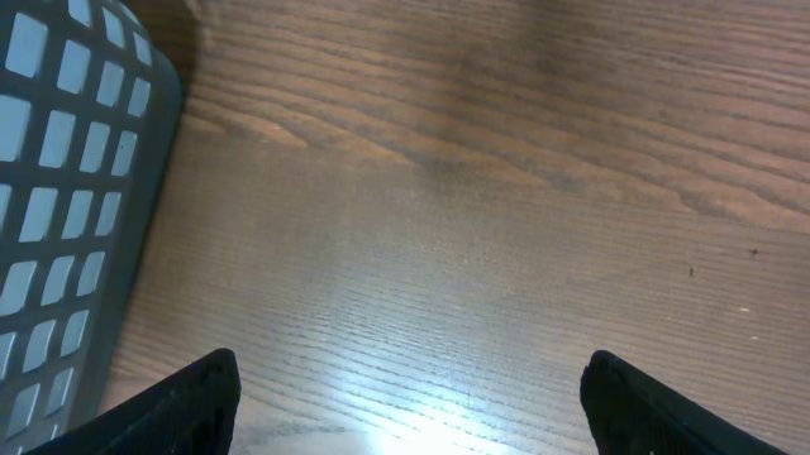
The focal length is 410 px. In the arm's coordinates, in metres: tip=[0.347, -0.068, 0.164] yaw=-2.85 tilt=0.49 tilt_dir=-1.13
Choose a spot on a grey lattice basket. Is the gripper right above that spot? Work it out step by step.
Grey lattice basket: pixel (89, 80)
Spot straight below the gripper: (428, 287)
Error right in the picture ≈ -0.163 m
Error up in the picture ≈ 0.106 m
Picture right, in the arm's axes = (cos(yaw), sin(yaw)) = (cos(-2.85), sin(-2.85)) = (-0.958, -0.287)
Picture up, in the arm's axes = (-sin(yaw), cos(yaw)) = (0.287, -0.958)
Move = error right × picture right + error up × picture up = -0.163 × (-0.958, -0.287) + 0.106 × (0.287, -0.958) = (0.187, -0.055) m
Target = tip + move = (0.347, -0.068) + (0.187, -0.055) = (0.534, -0.123) m
Distance to move = √(0.187² + (-0.055)²) = 0.195 m
Lined up (within 0.02 m)? 0.195 ≥ 0.02, so no
